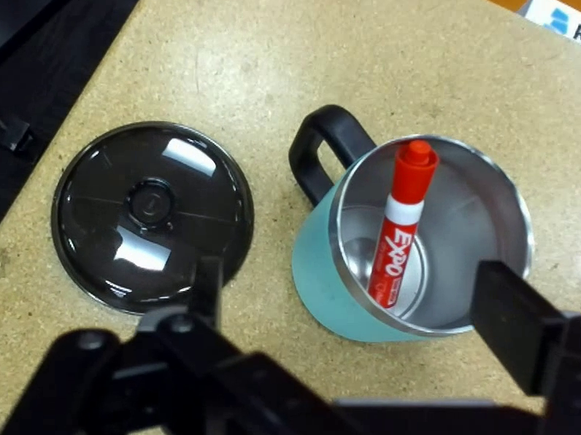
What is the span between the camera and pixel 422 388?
13.12 inches

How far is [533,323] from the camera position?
5.26 inches

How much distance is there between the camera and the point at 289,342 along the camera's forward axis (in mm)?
325

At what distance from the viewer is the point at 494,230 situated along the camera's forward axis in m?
0.26

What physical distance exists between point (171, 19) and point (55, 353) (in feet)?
1.00

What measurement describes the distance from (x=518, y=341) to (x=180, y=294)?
0.21 metres

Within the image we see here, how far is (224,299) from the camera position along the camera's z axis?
1.061 ft

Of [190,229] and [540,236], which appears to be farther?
[540,236]

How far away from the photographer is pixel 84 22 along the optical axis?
1.12m

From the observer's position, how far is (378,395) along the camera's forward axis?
1.073ft

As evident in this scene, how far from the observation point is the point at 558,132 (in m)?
0.39

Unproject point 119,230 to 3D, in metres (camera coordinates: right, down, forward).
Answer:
(-0.101, 0.008, 0.309)

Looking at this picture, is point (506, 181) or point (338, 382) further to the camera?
point (338, 382)

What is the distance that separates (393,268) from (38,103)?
99.6 cm

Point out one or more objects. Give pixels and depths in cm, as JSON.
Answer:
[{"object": "red marker", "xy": [403, 221], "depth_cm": 25.6}]

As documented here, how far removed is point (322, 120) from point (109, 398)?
183mm

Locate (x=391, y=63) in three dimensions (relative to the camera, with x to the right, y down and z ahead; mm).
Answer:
(70, -108, 379)

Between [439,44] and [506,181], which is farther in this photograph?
[439,44]
